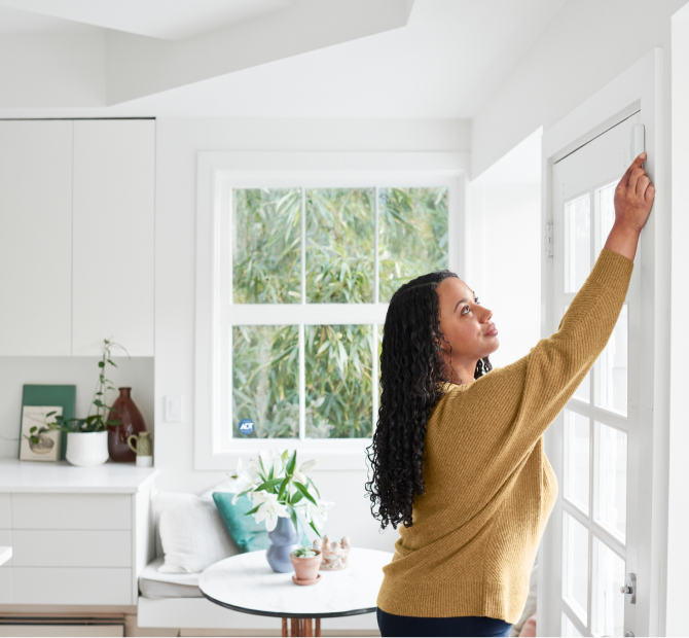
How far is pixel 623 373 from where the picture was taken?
1457mm

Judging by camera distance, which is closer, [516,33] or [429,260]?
[516,33]

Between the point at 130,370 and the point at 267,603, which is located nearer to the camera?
the point at 267,603

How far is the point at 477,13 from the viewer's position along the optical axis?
1843 millimetres

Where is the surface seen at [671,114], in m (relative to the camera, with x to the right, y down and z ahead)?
(0.60, -0.38, 1.23)

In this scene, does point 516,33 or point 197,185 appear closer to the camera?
point 516,33

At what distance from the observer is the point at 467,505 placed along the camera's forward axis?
50.5 inches

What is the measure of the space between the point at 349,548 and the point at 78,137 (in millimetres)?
2075

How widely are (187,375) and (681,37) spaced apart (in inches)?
90.9

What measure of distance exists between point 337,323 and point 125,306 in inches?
37.1

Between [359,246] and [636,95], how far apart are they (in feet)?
6.04

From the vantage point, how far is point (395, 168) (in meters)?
2.97

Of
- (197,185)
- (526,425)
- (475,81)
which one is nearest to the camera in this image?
(526,425)

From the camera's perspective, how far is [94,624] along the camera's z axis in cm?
281

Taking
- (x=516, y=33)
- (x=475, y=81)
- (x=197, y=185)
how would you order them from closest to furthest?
(x=516, y=33) → (x=475, y=81) → (x=197, y=185)

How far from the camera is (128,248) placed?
2934 millimetres

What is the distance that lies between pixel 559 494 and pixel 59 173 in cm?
241

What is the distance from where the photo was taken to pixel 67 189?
2922mm

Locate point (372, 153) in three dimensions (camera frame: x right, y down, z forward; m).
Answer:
(0.13, -0.73, 2.97)

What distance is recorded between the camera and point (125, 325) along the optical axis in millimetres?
2936

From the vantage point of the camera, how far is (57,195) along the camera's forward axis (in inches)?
115

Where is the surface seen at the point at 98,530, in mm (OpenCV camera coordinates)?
(-972, 834, 2633)

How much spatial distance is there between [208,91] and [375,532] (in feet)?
6.55
